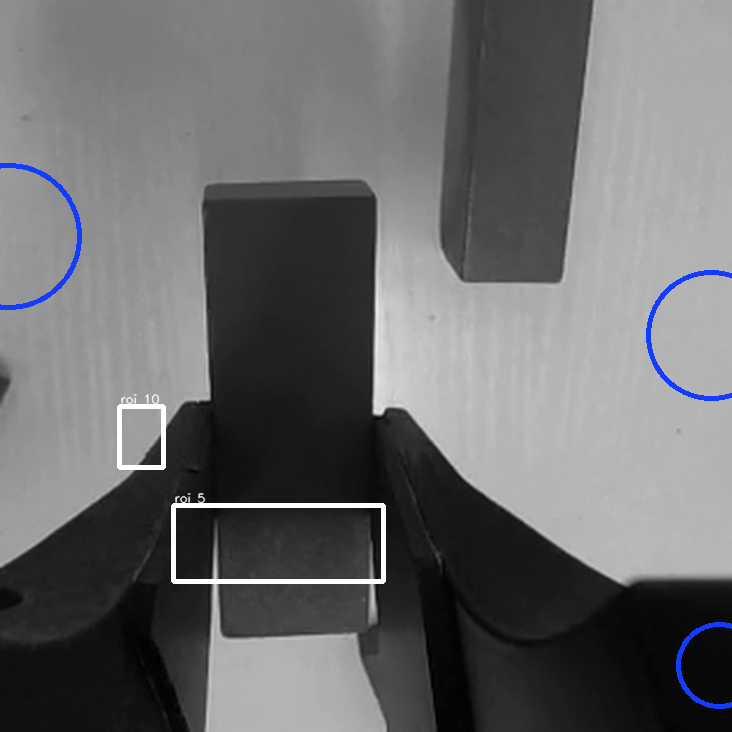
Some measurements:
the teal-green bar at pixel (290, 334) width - 2.4 centimetres
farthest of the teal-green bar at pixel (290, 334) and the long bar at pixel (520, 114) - the long bar
